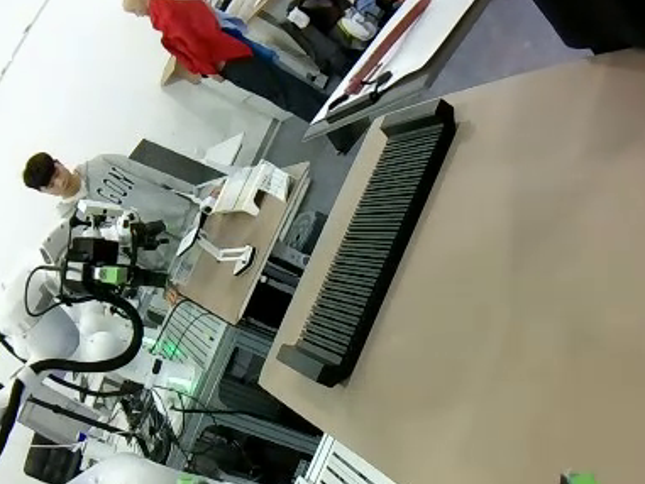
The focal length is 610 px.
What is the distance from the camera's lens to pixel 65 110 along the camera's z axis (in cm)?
479.9

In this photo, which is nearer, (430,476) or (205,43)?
(430,476)

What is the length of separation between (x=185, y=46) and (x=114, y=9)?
190.1cm

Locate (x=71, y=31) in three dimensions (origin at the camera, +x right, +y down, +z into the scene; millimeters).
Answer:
(-2137, -1835, 4723)

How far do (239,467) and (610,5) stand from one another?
8.264 feet

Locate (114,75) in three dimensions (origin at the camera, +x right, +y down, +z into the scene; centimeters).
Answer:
(-179.0, -146.0, 493.7)

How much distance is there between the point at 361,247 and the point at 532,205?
0.344 metres

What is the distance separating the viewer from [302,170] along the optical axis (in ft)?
6.847

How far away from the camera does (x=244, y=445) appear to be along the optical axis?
2.693 meters

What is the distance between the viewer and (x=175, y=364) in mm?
2066

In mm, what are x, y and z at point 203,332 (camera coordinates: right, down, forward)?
(-441, 328, 2212)

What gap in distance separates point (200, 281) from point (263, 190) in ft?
1.702

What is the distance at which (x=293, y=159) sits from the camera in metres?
4.837

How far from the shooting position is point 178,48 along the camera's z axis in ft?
11.475

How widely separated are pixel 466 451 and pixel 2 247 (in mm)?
5007

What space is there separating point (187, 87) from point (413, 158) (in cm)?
463.5

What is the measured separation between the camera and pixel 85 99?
4.859 m

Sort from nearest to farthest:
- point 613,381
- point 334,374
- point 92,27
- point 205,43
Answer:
point 613,381
point 334,374
point 205,43
point 92,27

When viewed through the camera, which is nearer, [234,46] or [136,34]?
[234,46]

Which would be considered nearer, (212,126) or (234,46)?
(234,46)

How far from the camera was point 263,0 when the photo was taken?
4550 millimetres

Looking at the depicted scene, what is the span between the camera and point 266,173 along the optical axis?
7.401ft

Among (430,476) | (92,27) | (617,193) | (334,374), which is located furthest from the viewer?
(92,27)
